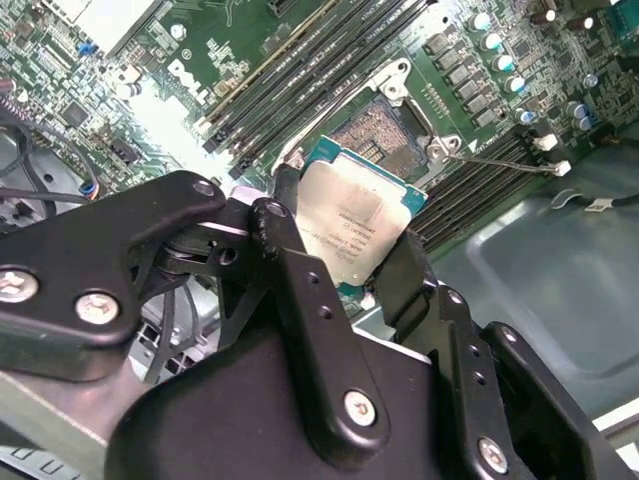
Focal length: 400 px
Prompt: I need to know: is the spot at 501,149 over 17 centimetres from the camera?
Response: Yes

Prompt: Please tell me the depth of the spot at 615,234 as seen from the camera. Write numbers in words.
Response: Twenty centimetres

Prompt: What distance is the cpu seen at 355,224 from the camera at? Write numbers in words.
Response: Fourteen centimetres

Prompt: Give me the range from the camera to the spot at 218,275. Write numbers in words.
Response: Eleven centimetres

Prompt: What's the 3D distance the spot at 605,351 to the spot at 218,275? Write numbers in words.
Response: Sixteen centimetres

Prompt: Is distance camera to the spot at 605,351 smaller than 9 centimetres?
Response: No

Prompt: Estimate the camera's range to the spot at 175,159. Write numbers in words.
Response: Twenty-five centimetres

